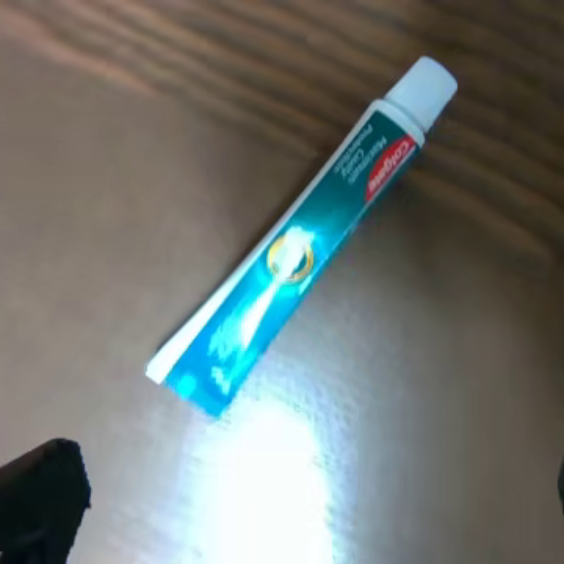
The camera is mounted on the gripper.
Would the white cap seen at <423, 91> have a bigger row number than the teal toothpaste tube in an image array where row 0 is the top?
No.
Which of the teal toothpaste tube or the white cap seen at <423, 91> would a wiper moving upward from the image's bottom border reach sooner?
The teal toothpaste tube.
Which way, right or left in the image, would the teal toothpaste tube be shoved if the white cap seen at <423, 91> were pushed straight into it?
Left.
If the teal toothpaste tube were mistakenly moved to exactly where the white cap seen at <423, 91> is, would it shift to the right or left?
Right.
